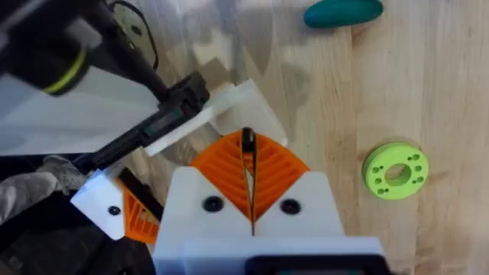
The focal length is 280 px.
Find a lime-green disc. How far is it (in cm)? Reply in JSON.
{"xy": [398, 153], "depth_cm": 38.8}
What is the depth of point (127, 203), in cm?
23.2
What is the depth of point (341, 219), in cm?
45.3
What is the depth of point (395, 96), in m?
0.378
